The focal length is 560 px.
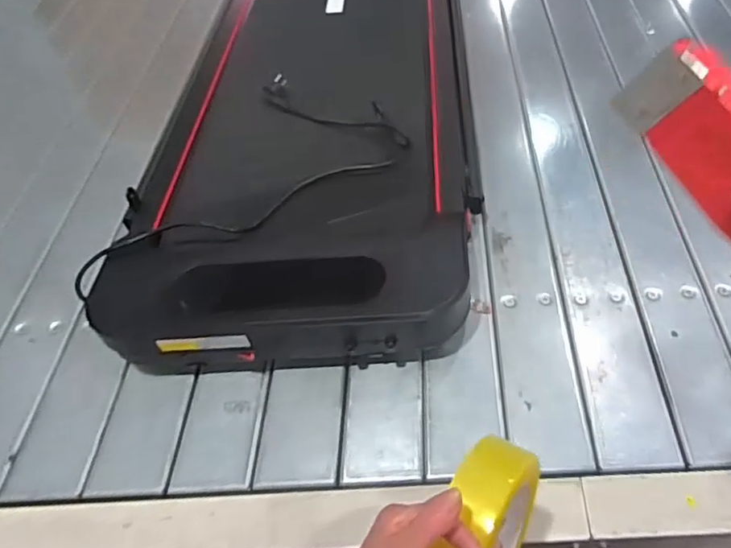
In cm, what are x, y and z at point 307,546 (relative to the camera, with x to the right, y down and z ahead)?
(-5.8, 29.6, 67.9)

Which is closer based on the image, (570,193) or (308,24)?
(570,193)

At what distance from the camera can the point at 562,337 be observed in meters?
0.751

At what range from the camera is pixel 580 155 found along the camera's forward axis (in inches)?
37.45

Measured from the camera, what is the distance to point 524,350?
2.469 ft

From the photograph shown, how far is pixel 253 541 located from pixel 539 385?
0.375 m

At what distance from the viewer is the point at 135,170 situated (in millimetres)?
1083

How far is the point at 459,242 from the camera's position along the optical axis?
72.2 cm

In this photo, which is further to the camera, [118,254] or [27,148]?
[27,148]

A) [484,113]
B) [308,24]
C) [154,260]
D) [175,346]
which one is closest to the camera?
[175,346]

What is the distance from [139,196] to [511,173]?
60.3 centimetres

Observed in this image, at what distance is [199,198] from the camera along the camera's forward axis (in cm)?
87.9

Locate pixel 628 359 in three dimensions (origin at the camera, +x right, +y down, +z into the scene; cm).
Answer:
(34.6, 11.1, 71.7)

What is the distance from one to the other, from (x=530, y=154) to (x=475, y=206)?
220 millimetres

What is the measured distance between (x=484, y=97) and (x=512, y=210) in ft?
1.056

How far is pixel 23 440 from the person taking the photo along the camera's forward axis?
2.664 feet

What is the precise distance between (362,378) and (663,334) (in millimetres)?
409

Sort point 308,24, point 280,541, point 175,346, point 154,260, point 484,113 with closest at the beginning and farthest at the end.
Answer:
point 280,541 → point 175,346 → point 154,260 → point 484,113 → point 308,24

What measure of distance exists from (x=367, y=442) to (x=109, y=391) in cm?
36.0

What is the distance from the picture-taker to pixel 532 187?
3.021 ft

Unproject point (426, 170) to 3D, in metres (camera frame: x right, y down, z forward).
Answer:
(0.096, -0.161, 0.851)

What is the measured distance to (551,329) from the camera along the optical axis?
0.761 metres

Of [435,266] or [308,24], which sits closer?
[435,266]
